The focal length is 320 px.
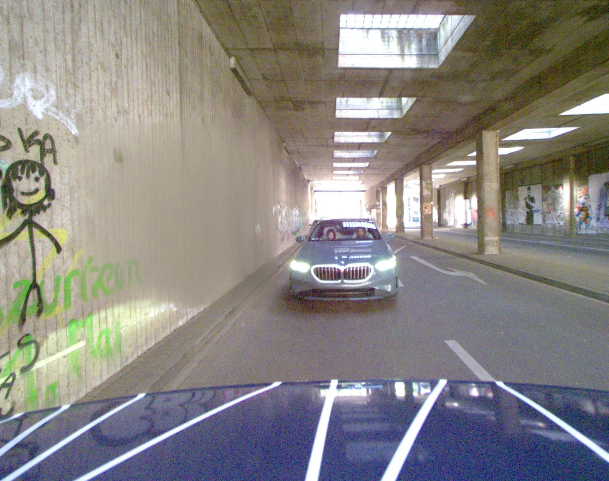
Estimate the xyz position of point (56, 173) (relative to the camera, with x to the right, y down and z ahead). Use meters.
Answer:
(-1.92, -0.53, 2.69)

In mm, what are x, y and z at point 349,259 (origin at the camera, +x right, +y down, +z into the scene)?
(794, 327, 5511)

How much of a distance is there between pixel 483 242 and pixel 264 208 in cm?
726

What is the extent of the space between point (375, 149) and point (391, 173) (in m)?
9.65

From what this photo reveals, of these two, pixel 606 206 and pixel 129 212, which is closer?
pixel 129 212

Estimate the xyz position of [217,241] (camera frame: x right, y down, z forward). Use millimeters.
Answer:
(-1588, -4, 6162)

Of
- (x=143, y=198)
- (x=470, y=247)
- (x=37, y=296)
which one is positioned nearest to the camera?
(x=37, y=296)

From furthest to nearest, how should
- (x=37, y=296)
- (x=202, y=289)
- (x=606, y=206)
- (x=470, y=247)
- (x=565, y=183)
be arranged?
(x=565, y=183) > (x=606, y=206) > (x=470, y=247) > (x=202, y=289) > (x=37, y=296)

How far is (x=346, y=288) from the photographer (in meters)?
4.98

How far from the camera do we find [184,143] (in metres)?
4.81

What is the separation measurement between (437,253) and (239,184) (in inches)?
352

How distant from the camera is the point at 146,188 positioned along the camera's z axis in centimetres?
385

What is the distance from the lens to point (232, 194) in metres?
7.03

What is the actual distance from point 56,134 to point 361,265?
4.04 metres

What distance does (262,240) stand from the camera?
10.00 metres

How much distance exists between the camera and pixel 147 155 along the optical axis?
153 inches

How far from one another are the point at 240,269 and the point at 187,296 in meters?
2.71

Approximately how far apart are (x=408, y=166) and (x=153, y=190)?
18.3 metres

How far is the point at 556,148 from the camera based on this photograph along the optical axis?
15.7 metres

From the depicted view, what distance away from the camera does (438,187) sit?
37333 mm

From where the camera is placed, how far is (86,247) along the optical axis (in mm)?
3001

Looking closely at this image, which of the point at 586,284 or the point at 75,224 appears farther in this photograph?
the point at 586,284

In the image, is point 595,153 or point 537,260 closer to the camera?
point 537,260
